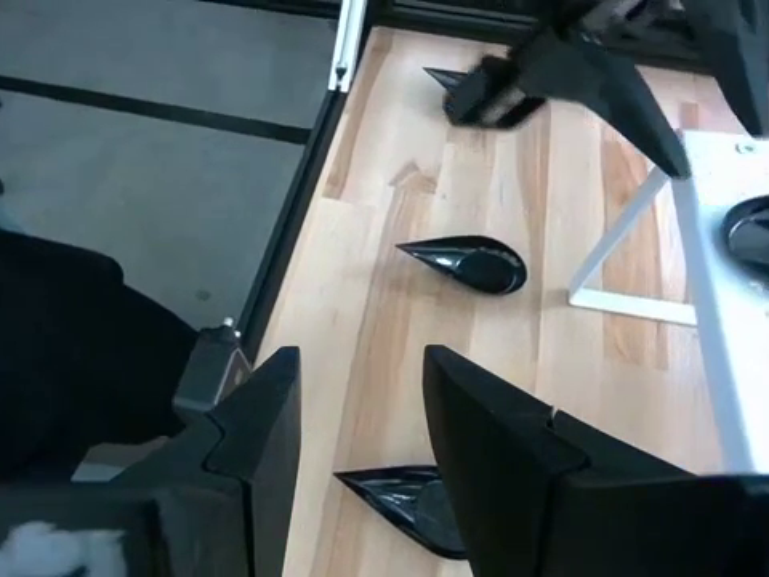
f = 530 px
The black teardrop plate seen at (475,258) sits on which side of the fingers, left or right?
Right.
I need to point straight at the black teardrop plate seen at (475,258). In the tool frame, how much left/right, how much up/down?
Right 0.096 metres, then down 0.059 metres.
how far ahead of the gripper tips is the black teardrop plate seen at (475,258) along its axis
0.263 metres.
